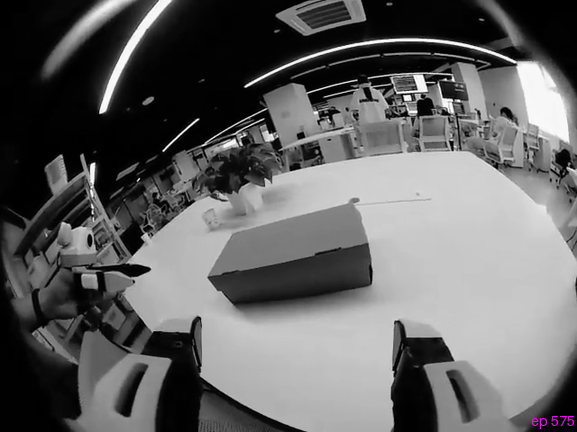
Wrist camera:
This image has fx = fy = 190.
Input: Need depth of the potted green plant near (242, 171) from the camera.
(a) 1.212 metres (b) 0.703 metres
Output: b
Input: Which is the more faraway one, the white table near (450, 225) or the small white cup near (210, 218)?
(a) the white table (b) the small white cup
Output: b
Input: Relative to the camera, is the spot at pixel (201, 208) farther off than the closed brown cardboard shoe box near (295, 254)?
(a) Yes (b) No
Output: a
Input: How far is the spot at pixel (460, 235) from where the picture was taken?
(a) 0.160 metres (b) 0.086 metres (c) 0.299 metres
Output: c
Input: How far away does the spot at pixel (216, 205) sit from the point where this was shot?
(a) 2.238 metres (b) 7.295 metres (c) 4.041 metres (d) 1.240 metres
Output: d
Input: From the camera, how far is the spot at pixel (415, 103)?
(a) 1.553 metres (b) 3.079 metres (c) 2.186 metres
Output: c
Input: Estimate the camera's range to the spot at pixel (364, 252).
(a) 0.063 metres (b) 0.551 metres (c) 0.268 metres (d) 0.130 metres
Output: c
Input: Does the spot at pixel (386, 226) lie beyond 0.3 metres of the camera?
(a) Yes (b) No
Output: a
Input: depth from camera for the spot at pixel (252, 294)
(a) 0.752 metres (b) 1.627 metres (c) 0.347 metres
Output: c
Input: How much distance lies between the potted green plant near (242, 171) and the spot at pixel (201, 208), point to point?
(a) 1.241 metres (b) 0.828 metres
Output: b
